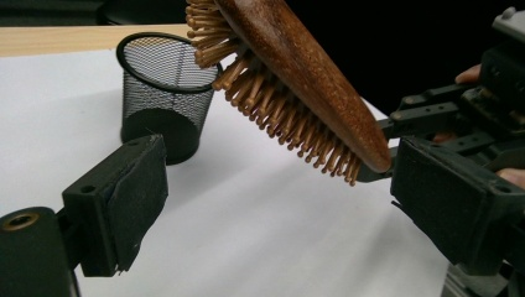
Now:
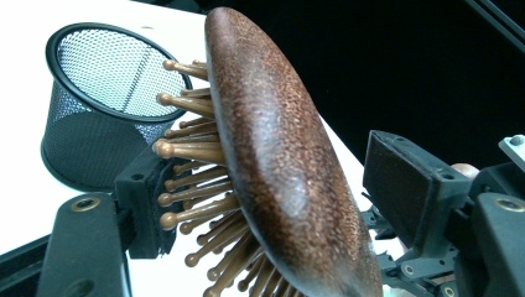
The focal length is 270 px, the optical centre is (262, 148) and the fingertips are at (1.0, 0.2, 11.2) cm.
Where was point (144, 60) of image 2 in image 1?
[182, 52]
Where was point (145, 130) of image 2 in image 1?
[195, 98]
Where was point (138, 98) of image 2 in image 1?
[184, 80]
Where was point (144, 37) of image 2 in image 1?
[179, 36]
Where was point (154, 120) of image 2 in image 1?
[199, 89]
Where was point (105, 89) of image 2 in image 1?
[159, 76]
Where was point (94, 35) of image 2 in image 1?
[144, 40]
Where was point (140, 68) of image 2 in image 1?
[180, 60]
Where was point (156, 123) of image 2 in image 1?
[201, 91]
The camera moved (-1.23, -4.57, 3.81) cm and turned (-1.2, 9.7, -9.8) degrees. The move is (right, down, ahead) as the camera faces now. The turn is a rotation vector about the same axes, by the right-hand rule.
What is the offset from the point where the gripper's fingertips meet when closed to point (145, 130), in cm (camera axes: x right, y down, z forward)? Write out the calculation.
Same point in image 1: (195, 98)
Lens distortion: small
Without the rotation = (195, 98) rotated by (1.2, -9.7, 9.8) degrees = (155, 74)
Shift in y = 74 − 130 = -56 px
Pixels from centre = 74 − 148 = -74 px
Depth = (focal length × move down − pixels from centre × move ahead) / shift = (270 × (-4.57) − (-74) × 3.81) / (-56) = (-1233.9 − (-281.94)) / (-56) = -951.96 / (-56) = 17.0 cm
Right of the camera = (x − centre x) × depth / focal length = (145 − 262) × 17.0 / 270 = -7.4 cm
Down from the camera = (y − centre y) × depth / focal length = (130 − 148) × 17.0 / 270 = -1.1 cm
Offset = (right, down, depth) − fingertips = (-7.4, -1.1, 17.0) − (1.0, 0.2, 11.2) = (-8.4, -1.3, 5.8) cm
Between the fingers? no
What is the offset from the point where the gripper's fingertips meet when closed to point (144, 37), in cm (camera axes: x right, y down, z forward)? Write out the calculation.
Same point in image 1: (179, 36)
Lens distortion: small
Without the rotation = (179, 36) rotated by (1.2, -9.7, 9.8) degrees = (148, 4)
Shift in y = 4 − 37 = -33 px
Pixels from centre = 4 − 148 = -144 px
Depth = (focal length × move down − pixels from centre × move ahead) / shift = (270 × (-4.57) − (-144) × 3.81) / (-33) = (-1233.9 − (-548.64)) / (-33) = -685.26 / (-33) = 20.8 cm
Right of the camera ≈ -9.2 cm
Down from the camera ≈ -8.7 cm
Offset = (right, down, depth) − fingertips = (-9.2, -8.7, 20.8) − (1.0, 0.2, 11.2) = (-10.2, -8.9, 9.6) cm
Between the fingers? no
